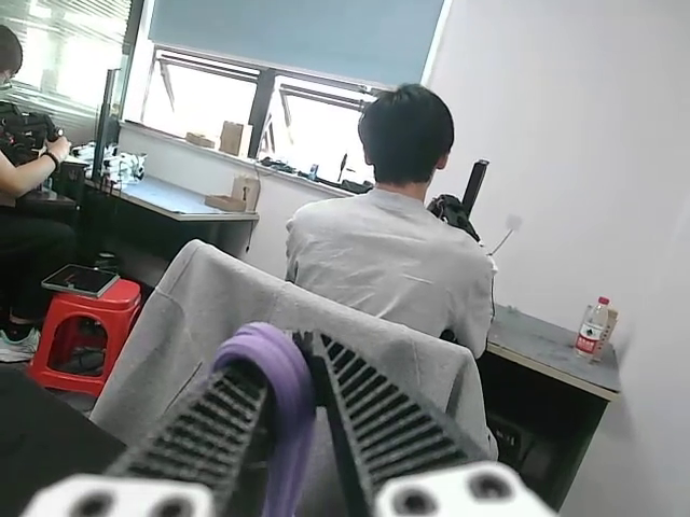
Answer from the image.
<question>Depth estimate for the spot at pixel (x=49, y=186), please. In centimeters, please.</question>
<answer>It's 214 cm away.</answer>
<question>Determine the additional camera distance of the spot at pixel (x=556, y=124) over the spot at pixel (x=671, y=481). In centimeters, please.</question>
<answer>The spot at pixel (x=556, y=124) is 33 cm farther back.</answer>
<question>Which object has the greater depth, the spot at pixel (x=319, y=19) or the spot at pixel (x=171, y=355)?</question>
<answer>The spot at pixel (x=319, y=19) is more distant.</answer>
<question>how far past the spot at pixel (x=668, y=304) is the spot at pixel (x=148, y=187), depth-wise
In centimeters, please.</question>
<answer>97 cm behind.</answer>
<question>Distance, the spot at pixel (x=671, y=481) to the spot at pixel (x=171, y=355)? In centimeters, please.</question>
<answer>They're about 153 cm apart.</answer>
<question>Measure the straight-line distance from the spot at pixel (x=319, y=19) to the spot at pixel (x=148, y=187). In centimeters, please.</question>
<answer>Roughly 118 cm.</answer>
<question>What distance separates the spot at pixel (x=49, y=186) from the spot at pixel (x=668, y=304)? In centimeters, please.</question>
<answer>About 242 cm, straight-line.</answer>
